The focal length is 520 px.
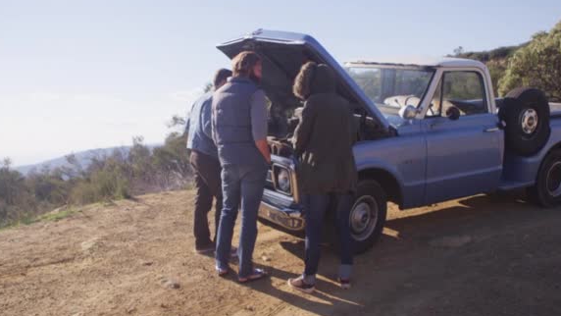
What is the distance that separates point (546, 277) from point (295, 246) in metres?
2.54

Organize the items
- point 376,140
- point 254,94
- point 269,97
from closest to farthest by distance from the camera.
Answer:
point 254,94 → point 376,140 → point 269,97

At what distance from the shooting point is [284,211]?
16.4 ft

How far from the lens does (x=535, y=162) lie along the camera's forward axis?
22.4 feet

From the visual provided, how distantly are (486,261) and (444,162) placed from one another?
4.12ft

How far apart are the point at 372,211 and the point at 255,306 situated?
1760 mm

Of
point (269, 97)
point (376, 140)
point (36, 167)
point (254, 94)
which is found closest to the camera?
point (254, 94)

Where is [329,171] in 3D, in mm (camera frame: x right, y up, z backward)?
(400, -109, -4285)

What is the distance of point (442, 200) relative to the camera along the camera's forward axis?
20.2 feet

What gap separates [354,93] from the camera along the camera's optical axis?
513 cm

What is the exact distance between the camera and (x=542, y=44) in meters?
15.8

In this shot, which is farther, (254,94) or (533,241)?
(533,241)

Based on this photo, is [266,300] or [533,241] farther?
[533,241]

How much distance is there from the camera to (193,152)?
536 centimetres

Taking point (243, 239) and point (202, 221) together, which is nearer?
point (243, 239)

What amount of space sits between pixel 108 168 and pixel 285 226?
30.4ft

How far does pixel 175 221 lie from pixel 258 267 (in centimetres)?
220

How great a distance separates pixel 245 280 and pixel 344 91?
211 centimetres

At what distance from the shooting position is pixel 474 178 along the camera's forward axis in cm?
630

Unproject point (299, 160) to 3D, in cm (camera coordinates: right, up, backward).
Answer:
(17, -2, -456)

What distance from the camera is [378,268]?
16.9ft

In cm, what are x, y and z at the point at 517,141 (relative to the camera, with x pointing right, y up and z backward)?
(301, 21, -659)

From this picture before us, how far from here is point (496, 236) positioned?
6064 mm
